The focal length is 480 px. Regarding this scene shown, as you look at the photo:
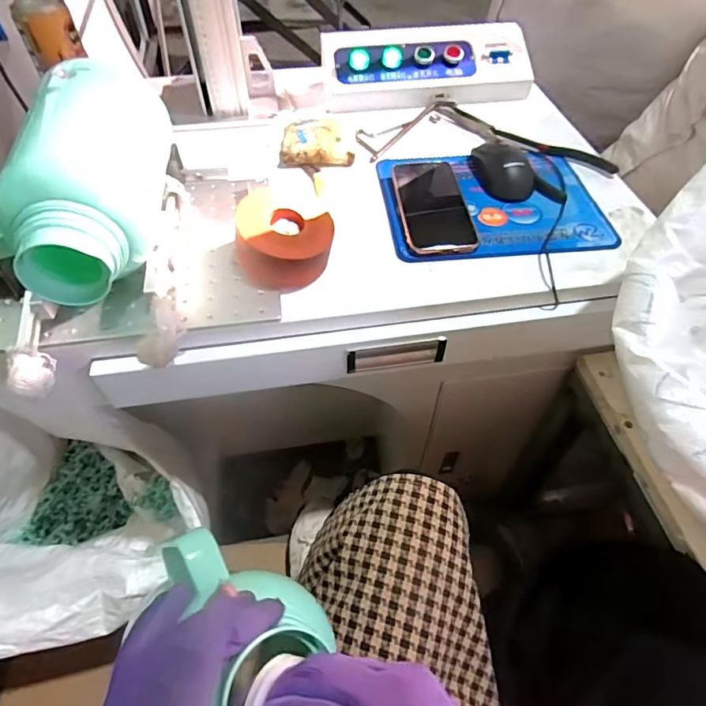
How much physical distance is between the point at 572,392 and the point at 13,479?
0.90m

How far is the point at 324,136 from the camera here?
63.4cm

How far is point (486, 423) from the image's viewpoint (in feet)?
2.30

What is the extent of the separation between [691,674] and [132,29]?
2.52 meters

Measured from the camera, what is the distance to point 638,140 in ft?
2.91

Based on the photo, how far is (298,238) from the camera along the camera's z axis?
476 mm

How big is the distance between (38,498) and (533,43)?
137.3cm

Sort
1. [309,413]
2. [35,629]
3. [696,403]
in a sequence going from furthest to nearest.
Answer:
1. [309,413]
2. [35,629]
3. [696,403]

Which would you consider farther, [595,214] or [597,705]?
[595,214]

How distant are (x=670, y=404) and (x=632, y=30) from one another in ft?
3.08

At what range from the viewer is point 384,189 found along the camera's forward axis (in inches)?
24.06

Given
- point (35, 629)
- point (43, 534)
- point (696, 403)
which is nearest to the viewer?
point (696, 403)

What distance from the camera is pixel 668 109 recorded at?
84.0 centimetres

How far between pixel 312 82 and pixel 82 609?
2.738 feet

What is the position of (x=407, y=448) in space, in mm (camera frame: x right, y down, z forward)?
(90, 158, 791)

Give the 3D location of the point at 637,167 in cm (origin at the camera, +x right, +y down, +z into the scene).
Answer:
(51.4, -33.6, 86.2)

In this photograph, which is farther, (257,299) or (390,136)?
(390,136)

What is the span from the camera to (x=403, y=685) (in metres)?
0.23

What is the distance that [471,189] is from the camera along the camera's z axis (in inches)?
23.47

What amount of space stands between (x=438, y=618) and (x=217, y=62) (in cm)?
71.6

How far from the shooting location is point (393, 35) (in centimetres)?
73.6

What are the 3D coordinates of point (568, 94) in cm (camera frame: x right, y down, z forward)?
(48.9, -58.5, 108.0)
